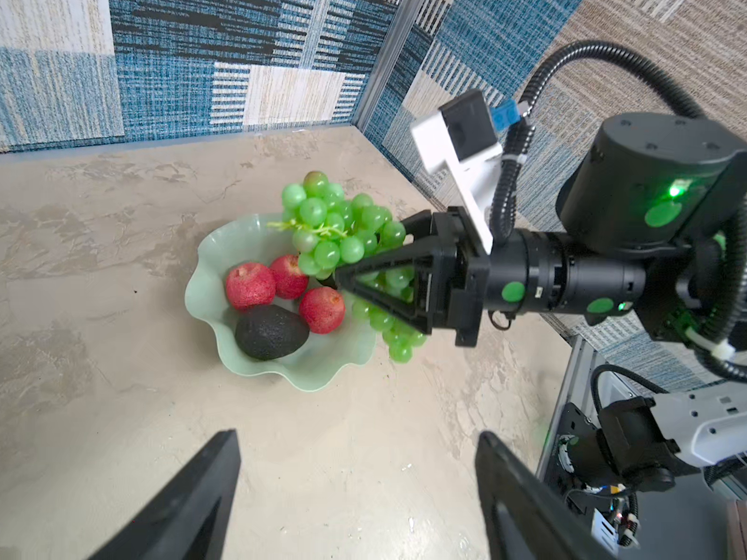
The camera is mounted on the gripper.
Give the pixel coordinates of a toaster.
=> I don't see the toaster anywhere in the frame.
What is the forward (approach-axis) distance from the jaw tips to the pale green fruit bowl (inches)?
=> 10 in
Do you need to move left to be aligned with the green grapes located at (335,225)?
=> yes
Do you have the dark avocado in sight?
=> yes
